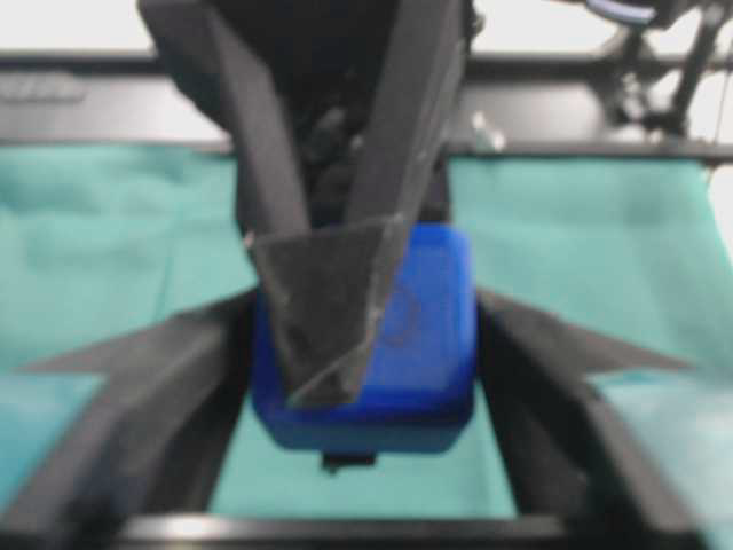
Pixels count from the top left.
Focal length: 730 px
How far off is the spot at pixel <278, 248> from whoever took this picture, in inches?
Roughly 4.3 inches from the viewpoint.
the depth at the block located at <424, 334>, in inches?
Estimated at 5.1 inches.
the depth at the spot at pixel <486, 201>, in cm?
Depth: 65.9 centimetres.
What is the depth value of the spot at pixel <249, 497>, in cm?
Its depth is about 45.8 centimetres.
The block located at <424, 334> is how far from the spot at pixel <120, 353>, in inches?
It comes to 2.1 inches.
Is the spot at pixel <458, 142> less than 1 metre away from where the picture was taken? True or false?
true
